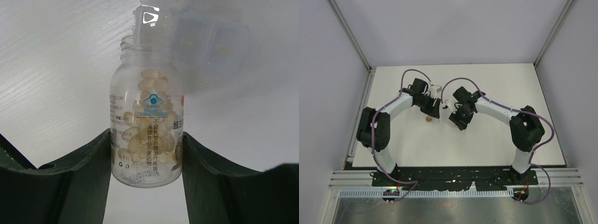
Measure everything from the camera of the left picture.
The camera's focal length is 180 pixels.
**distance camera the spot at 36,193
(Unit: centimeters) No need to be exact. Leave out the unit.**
5

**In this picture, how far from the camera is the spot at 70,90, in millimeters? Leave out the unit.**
191

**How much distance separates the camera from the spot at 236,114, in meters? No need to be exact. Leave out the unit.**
0.19

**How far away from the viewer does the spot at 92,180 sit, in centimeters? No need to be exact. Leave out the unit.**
9

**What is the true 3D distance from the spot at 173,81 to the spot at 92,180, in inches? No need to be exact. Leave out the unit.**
3

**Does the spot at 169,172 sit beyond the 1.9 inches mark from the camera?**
Yep

